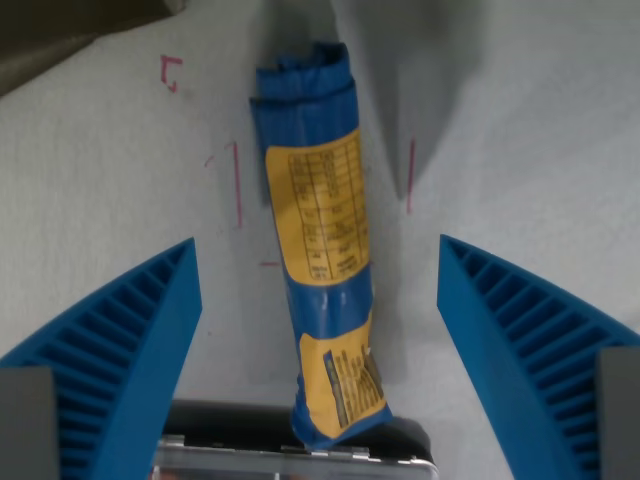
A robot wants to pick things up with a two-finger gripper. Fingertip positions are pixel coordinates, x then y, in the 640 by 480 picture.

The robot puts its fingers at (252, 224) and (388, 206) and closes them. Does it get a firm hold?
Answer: Yes

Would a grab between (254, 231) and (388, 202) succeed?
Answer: Yes

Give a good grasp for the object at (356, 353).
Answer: [[256, 263], [395, 245]]

